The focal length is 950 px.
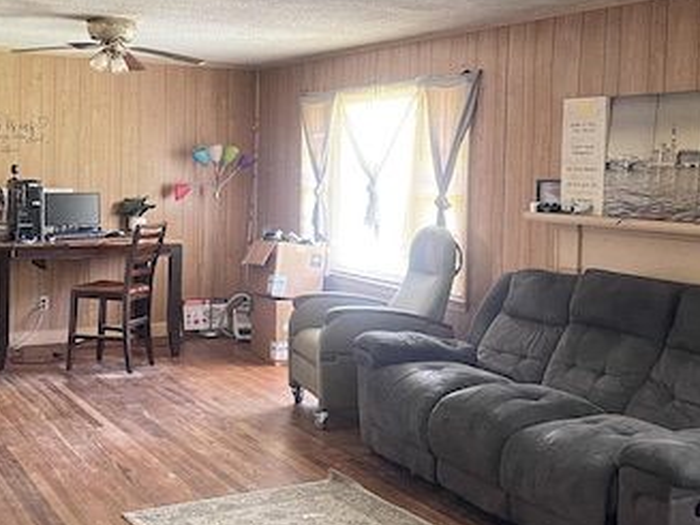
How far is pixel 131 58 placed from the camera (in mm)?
5700

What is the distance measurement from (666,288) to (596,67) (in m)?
1.24

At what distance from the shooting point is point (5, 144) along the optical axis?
6.87 m

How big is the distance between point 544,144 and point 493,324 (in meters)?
0.99

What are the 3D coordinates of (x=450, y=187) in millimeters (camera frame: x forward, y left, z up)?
(5727, -604, 454)

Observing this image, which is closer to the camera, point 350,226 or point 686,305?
point 686,305

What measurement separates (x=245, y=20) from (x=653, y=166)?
2.38 m

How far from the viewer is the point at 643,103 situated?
4438 millimetres

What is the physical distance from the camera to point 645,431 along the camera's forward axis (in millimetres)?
3597

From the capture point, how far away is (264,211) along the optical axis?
7.89 m

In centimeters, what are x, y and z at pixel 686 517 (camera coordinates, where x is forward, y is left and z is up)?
(313, -107, -81)

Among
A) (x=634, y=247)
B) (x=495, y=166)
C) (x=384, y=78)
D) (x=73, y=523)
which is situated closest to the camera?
(x=73, y=523)

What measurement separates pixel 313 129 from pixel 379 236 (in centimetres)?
108

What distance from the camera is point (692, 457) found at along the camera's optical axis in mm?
3119

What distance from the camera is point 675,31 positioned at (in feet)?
14.1

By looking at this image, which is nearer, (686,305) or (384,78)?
(686,305)

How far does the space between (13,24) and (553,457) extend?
4.04m

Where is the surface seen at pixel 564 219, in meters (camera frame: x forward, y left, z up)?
(4.66, -1.04, 0.21)

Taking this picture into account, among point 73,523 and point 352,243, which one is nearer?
point 73,523

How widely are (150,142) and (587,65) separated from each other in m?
3.87

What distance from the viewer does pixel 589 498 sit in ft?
10.8

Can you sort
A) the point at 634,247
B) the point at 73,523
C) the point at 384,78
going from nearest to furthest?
the point at 73,523, the point at 634,247, the point at 384,78

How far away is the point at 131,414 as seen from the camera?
531 cm
